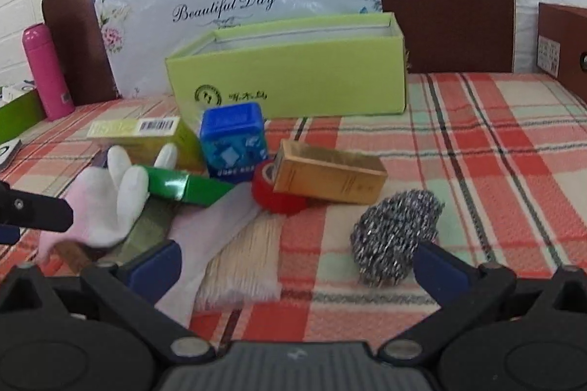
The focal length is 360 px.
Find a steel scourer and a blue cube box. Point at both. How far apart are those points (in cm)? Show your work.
Steel scourer: pixel (393, 229), depth: about 19.7 cm
Blue cube box: pixel (232, 141), depth: about 29.2 cm
Gap across the image: about 11.9 cm
Depth gap = 29.2 - 19.7 = 9.5 cm
Distance = sqrt(gap across the image^2 + depth gap^2) = sqrt(11.9^2 + 9.5^2) = 15.2 cm
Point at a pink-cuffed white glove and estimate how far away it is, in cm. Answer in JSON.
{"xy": [110, 205], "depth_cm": 25.1}
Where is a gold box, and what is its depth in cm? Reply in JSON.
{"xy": [329, 178], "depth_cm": 25.8}
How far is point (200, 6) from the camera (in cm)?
52.1
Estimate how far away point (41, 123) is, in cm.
58.8
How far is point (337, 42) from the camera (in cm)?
35.9
